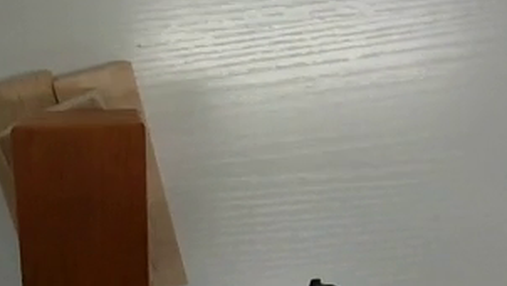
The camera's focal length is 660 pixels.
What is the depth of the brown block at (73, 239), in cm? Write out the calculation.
Real size ≈ 2.9 cm
Opposite edges: (21, 241), (147, 238)
Size in the image = √((147 − 21)² + (241 − 238)²) = 126 px
Depth = focal length × real size ÷ size in the image = 660 × 2.9 ÷ 126 = 15.2 cm
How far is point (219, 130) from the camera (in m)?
0.221
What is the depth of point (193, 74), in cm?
21.5
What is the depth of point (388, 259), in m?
0.238
